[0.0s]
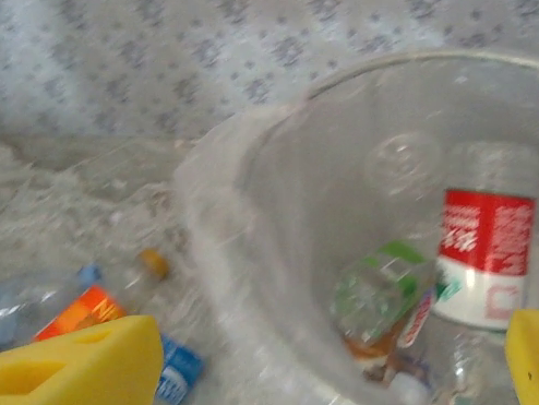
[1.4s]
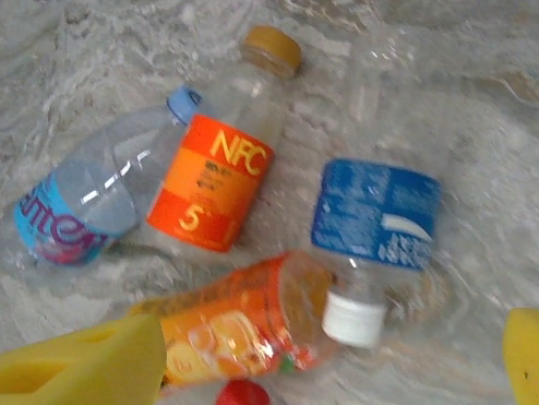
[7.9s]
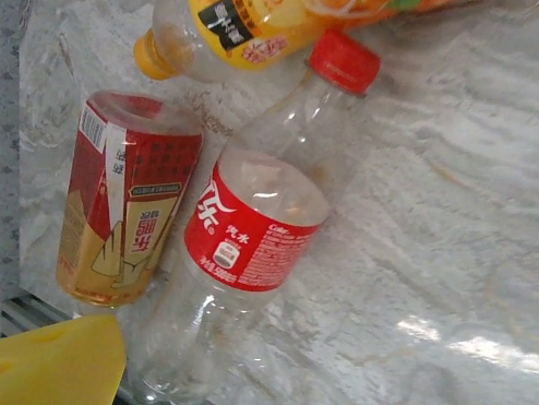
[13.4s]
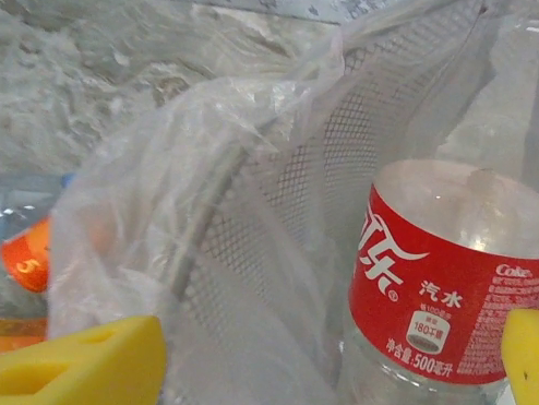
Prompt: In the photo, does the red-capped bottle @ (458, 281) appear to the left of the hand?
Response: No

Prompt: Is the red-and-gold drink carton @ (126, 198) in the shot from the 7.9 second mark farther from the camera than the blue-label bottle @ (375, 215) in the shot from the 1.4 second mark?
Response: Yes

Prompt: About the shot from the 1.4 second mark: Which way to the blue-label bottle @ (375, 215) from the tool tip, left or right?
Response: Right

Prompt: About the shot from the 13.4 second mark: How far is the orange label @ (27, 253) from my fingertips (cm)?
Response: 38.5 cm

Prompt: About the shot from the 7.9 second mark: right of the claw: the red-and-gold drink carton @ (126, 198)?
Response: No

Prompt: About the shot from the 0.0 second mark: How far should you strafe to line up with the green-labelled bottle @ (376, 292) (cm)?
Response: 3.9 cm right

